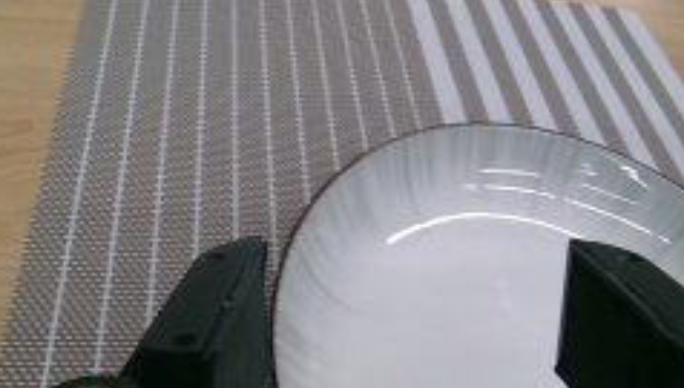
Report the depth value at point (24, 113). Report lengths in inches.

It's about 8.8 inches away.

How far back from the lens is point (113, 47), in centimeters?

That's 25.4 centimeters.

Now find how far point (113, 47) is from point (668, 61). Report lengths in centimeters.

It's about 28.6 centimeters.

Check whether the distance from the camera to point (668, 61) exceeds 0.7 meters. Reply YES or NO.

NO

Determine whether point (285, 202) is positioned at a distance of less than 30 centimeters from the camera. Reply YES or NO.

YES

